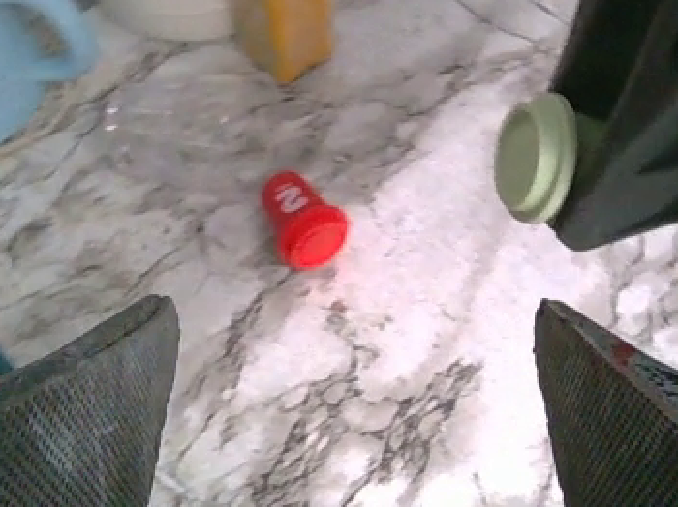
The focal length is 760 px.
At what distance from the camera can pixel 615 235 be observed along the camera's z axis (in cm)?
20.1

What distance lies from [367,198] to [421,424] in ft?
0.395

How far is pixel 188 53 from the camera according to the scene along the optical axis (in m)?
0.443

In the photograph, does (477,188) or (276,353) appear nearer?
(276,353)

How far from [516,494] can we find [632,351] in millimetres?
229

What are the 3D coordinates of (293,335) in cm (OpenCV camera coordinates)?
(-2.1, 3.8, 35.6)

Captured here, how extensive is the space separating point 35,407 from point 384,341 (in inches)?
10.54

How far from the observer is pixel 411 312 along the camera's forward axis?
360 mm

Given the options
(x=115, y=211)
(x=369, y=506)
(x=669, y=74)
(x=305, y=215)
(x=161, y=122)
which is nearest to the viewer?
(x=669, y=74)

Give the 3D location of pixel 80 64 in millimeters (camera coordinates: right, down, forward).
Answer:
(-133, -98, 391)

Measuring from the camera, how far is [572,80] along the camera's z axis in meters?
0.197

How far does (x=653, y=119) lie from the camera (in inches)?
6.21

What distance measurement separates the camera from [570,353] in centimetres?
12.1

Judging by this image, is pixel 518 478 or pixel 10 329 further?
pixel 10 329

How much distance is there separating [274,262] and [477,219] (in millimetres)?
105

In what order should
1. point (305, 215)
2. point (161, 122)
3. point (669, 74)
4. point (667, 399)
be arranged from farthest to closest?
point (161, 122) → point (305, 215) → point (669, 74) → point (667, 399)

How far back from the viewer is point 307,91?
0.427 meters

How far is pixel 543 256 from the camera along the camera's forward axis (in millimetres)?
373

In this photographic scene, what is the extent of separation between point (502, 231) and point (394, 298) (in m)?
0.067

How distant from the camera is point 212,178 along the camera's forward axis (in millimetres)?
399

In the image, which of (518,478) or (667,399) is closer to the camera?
(667,399)

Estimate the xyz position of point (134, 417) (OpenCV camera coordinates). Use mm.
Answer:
(-33, 26, 125)

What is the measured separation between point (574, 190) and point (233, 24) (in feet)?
0.952
